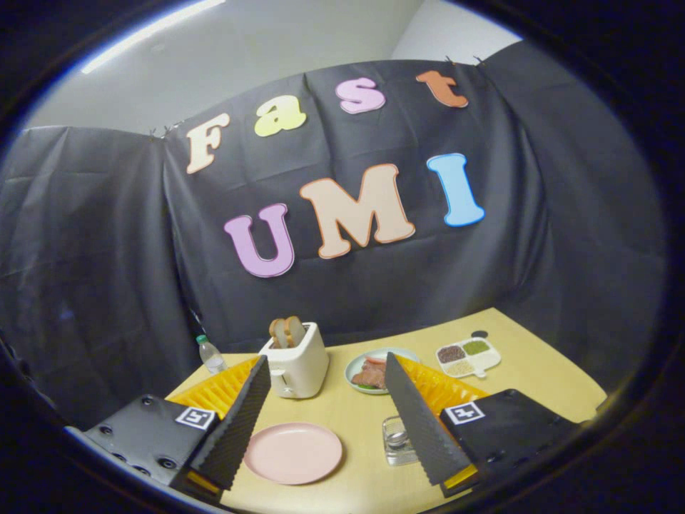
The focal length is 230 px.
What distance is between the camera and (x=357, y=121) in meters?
0.824

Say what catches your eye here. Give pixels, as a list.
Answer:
- clear glass (398,442)

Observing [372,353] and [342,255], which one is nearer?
[372,353]

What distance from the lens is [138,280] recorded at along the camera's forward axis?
75.8 centimetres

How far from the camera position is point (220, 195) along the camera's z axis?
915 millimetres

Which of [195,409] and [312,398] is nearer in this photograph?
[195,409]

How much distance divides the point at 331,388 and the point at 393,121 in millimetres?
1122

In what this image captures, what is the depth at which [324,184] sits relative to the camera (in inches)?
34.13

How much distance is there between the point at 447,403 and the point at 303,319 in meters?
0.906

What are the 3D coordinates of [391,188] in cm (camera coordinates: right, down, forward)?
(18.7, -29.7, 84.2)

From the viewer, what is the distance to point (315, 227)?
0.888 meters

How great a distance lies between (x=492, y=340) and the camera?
1.910 feet

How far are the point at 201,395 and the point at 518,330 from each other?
0.840 metres

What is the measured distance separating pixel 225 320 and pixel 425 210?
1.027 m

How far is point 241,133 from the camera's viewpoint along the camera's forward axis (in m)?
0.884

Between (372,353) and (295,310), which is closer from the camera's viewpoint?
(372,353)

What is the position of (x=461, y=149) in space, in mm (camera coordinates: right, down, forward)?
(494, -512, 778)

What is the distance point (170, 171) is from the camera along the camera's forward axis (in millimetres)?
934
